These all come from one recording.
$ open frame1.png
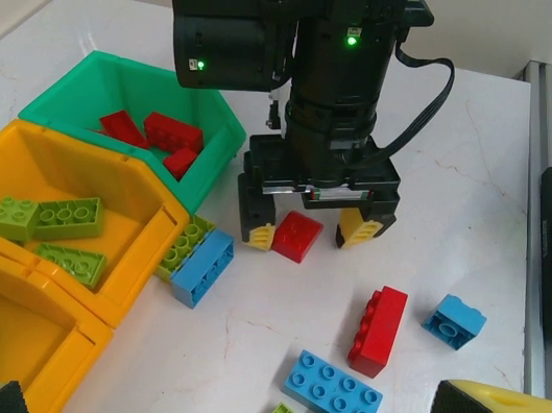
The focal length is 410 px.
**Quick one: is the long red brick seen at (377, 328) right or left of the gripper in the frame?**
right

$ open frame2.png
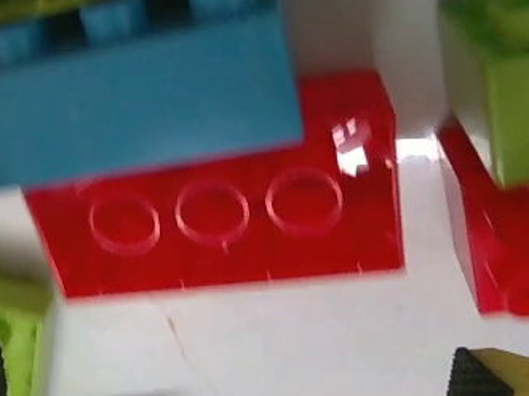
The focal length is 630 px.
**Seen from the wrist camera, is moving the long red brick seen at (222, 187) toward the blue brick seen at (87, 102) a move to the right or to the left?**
left

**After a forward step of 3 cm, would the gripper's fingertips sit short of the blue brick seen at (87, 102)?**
no

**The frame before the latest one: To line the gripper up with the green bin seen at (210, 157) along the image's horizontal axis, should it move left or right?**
left

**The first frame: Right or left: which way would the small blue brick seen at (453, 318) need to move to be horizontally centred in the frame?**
left

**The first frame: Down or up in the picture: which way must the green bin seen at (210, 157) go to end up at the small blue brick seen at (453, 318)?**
down

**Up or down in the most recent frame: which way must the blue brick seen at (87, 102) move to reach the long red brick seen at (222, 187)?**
down

